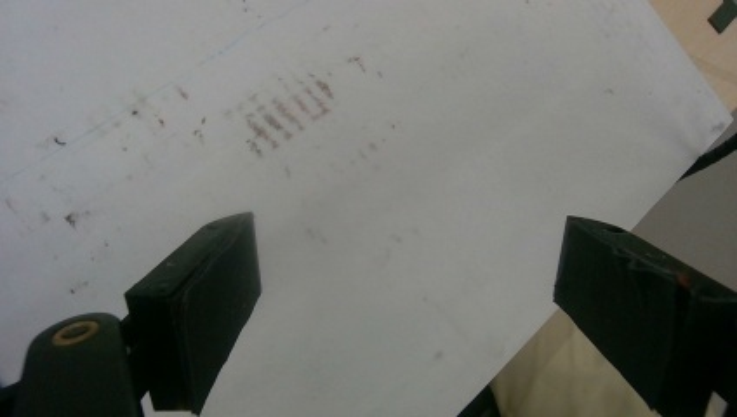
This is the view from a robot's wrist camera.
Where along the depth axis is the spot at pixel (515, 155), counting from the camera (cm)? 29.9
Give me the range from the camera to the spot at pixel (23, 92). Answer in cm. 23.1
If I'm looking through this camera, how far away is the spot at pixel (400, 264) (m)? 0.267
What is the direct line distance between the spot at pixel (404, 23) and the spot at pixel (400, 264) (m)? 0.187
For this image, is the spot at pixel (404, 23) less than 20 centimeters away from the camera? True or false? False
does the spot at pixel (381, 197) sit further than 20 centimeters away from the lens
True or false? True
